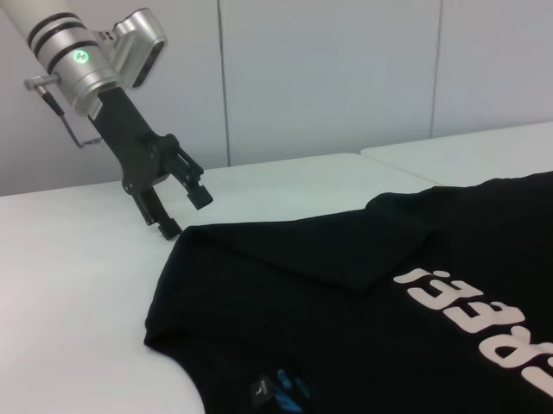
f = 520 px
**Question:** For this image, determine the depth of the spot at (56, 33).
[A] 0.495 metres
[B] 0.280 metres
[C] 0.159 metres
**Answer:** A

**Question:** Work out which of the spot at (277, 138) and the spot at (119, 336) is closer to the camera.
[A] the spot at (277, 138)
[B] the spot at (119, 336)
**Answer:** B

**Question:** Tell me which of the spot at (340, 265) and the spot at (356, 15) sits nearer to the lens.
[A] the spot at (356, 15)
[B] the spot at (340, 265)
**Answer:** B

